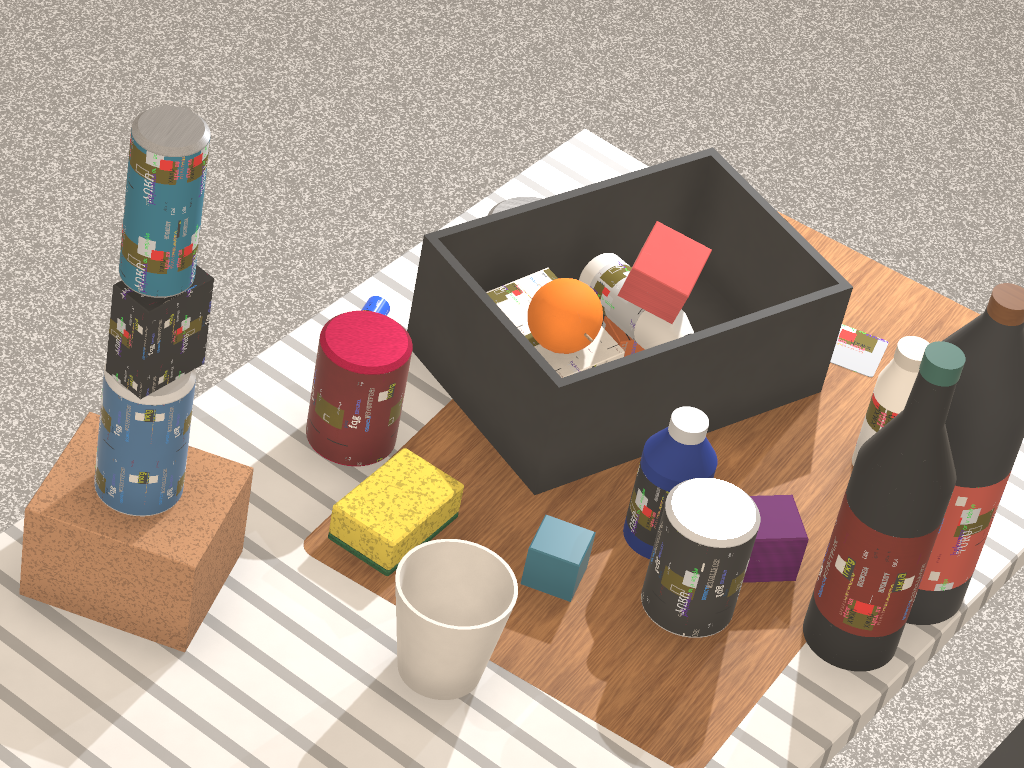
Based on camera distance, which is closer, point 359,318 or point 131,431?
point 131,431

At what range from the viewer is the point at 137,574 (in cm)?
221.1

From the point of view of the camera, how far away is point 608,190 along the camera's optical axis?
8.370 ft

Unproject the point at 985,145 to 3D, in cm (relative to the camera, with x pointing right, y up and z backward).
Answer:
(70.2, 35.4, -445.1)

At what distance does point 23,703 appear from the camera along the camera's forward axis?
86.20 inches

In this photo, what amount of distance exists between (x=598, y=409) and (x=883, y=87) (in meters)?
2.222

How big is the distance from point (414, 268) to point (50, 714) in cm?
60.4

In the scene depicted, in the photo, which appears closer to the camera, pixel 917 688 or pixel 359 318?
pixel 359 318

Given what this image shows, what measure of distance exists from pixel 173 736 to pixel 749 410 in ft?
2.005

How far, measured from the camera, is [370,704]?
2.240m

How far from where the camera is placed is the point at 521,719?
2.253 metres

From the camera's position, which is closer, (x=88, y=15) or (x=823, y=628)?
(x=823, y=628)

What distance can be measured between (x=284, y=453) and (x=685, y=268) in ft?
1.185

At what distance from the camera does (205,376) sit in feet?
12.544

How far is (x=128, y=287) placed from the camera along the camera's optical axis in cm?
209.0

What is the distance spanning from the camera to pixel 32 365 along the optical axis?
12.431 ft

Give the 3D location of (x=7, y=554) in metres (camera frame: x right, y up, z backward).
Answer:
(-0.386, -0.130, -2.295)
